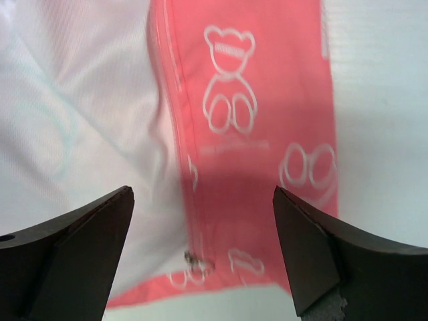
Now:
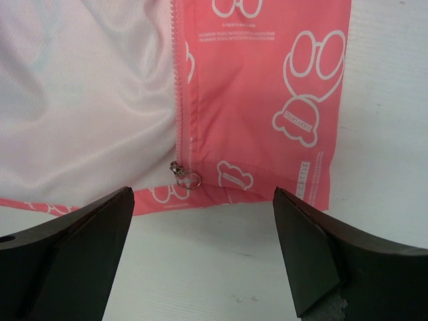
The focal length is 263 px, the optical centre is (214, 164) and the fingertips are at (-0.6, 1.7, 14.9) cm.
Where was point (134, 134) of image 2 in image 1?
[149, 232]
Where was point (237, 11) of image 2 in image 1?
[232, 127]
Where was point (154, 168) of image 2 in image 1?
[169, 256]
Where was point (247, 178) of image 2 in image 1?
[257, 263]
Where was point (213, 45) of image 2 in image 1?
[214, 158]
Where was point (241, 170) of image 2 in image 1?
[251, 256]
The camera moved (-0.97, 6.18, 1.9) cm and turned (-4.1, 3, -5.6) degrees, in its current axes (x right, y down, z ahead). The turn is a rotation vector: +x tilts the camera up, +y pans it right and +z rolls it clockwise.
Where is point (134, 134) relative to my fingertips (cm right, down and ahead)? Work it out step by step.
In image 1: (149, 232)
Lens distortion: small
Corrected for the turn = (149, 232) rotated by (4.1, -3, 5.6) degrees = (130, 206)
Shift in y = 206 - 134 = 72 px
Pixels from centre = 206 - 164 = 42 px
Depth = (focal length * move down - pixels from centre * move ahead) / shift = (263 * 6.18 - 42 * 1.9) / 72 = (1625.34 - 79.8) / 72 = 1545.54 / 72 = 21.5 cm
Right of the camera = (x - centre x) * depth / focal length = (134 - 214) * 21.5 / 263 = -6.5 cm
Down from the camera = (y - centre y) * depth / focal length = (134 - 164) * 21.5 / 263 = -2.5 cm
Offset = (right, down, depth) - fingertips = (-6.5, -2.5, 21.5) - (-0.6, 1.7, 14.9) = (-5.9, -4.2, 6.6) cm
Would closing now pinch that exact spot? no
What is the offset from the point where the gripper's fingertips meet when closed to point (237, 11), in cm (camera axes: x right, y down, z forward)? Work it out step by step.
In image 1: (232, 127)
Lens distortion: small
Corrected for the turn = (232, 127) rotated by (4.1, -3, 5.6) degrees = (223, 109)
Shift in y = 109 - 11 = 98 px
Pixels from centre = 109 - 164 = -55 px
Depth = (focal length * move down - pixels from centre * move ahead) / shift = (263 * 6.18 - (-55) * 1.9) / 98 = (1625.34 - (-104.5)) / 98 = 1729.84 / 98 = 17.7 cm
Right of the camera: about 1.6 cm
Down from the camera: about -10.5 cm
Offset = (right, down, depth) - fingertips = (1.6, -10.5, 17.7) - (-0.6, 1.7, 14.9) = (2.2, -12.2, 2.8) cm
Would closing now pinch that exact spot? no
